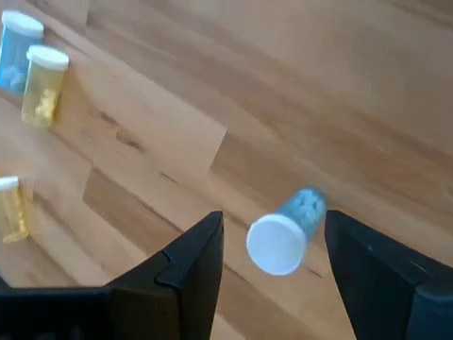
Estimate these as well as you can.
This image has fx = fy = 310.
To avoid the pale yellow bottle at pixel (48, 65), the gripper should sidestep right.
Sideways direction for the white-capped blue bottle at pixel (23, 28) to reach alignment with the gripper, in image terms: right.
